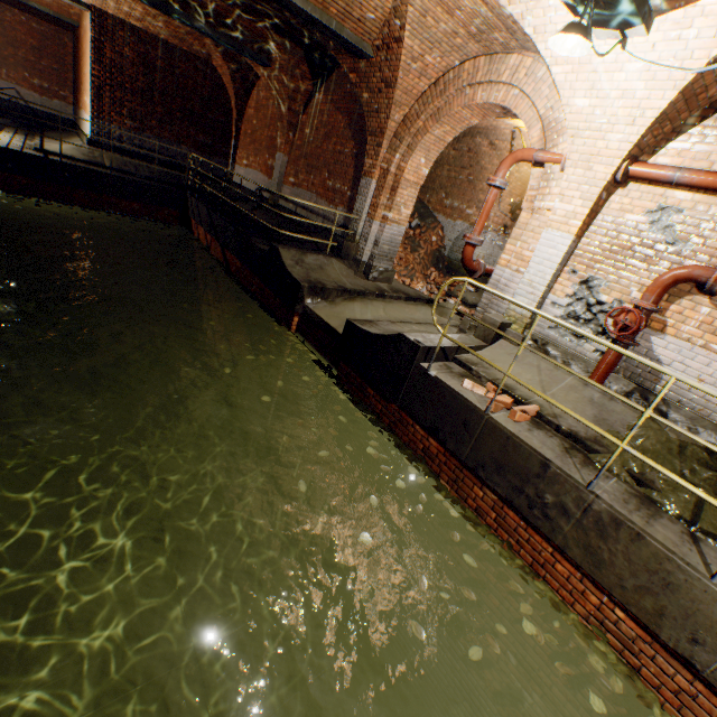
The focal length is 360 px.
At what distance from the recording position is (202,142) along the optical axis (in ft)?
47.6

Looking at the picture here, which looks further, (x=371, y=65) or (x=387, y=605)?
(x=371, y=65)

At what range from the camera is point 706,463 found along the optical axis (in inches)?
159

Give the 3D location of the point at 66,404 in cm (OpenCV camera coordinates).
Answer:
(-776, 124, 953)

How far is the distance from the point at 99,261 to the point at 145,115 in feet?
18.5

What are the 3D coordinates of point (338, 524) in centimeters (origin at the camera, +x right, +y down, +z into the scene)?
(-36, 308, 664)

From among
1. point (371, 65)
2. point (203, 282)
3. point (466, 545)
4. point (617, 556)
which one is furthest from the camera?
point (203, 282)

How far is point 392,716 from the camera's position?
5145mm

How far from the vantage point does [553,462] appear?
3.76 metres

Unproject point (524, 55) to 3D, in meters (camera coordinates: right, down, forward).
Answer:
(2.80, -5.09, 6.03)

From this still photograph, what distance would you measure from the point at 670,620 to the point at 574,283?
427cm

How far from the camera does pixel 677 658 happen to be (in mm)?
3021

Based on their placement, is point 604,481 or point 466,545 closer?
point 604,481

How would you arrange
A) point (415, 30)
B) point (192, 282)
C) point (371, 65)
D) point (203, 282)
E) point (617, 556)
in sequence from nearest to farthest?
point (617, 556)
point (415, 30)
point (371, 65)
point (203, 282)
point (192, 282)

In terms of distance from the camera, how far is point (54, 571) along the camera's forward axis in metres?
6.15

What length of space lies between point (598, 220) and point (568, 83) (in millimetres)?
1874

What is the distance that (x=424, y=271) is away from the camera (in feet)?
41.2

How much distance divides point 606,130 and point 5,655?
11036 mm

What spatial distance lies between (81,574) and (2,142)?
12322mm

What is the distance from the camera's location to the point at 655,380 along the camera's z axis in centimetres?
484

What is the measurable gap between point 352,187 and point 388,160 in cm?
148

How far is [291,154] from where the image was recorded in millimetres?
11859

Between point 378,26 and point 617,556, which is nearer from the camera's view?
point 617,556
